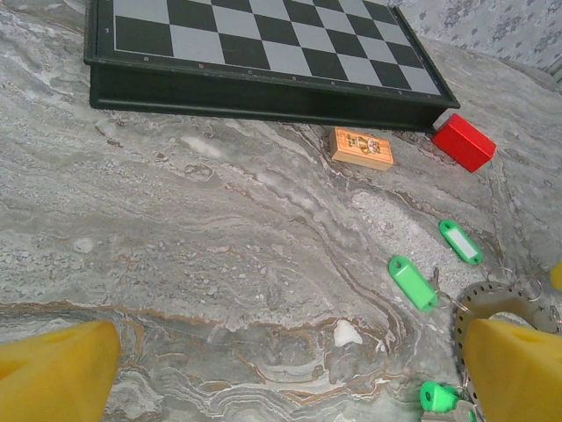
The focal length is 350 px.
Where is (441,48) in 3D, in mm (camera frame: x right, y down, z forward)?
(245, -255, 536)

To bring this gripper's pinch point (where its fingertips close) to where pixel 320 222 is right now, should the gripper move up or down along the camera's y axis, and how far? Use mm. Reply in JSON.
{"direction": "up", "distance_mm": 26}

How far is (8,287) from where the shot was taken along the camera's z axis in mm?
184

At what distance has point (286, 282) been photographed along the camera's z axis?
243mm

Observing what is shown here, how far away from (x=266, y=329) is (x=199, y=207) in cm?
9.7

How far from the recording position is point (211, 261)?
23.2 centimetres

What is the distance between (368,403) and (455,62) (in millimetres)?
512

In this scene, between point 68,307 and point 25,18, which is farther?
point 25,18

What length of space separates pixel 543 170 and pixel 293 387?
0.445 meters

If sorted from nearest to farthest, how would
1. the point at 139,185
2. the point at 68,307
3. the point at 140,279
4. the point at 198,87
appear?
the point at 68,307 < the point at 140,279 < the point at 139,185 < the point at 198,87

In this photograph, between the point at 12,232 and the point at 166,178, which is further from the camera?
the point at 166,178

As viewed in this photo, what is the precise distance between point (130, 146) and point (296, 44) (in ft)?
0.593

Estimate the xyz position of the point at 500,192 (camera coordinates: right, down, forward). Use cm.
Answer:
(24.7, -2.1, 39.1)

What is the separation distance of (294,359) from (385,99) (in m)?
0.253

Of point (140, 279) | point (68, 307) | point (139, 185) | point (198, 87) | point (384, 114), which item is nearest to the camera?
point (68, 307)

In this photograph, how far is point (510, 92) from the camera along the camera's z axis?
1.779 feet

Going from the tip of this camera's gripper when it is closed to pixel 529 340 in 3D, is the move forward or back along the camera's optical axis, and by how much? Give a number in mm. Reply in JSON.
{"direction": "back", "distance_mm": 17}

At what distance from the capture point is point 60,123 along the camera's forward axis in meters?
0.244

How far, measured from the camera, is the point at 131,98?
0.266 metres

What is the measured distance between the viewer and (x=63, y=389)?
0.073 m

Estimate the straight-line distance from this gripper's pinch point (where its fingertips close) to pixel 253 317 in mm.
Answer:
135

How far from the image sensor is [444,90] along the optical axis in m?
0.375

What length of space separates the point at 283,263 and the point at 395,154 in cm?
18.7

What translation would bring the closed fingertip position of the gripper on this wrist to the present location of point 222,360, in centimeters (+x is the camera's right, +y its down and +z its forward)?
(-3.8, 5.3, 11.0)

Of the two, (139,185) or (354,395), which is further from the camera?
(139,185)

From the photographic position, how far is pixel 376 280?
27.0 cm

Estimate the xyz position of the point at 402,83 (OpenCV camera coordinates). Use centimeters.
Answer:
(12.2, -13.2, 35.6)
